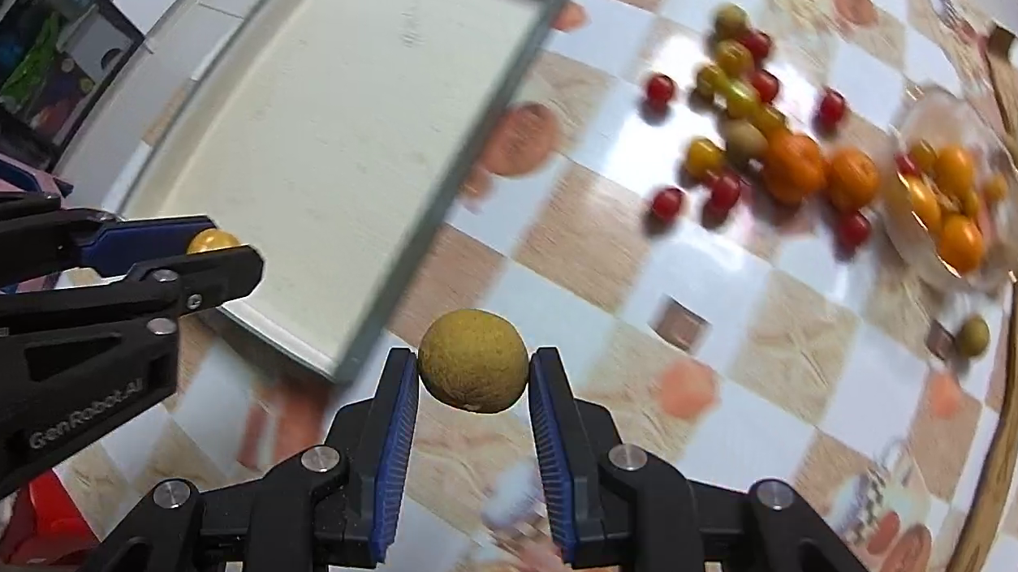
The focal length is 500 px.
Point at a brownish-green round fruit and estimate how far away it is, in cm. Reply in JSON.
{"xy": [474, 372], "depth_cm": 11.6}
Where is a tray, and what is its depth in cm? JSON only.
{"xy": [353, 123], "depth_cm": 31.1}
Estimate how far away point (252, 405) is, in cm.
26.3
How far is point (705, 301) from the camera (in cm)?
23.7
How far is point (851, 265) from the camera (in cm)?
22.4
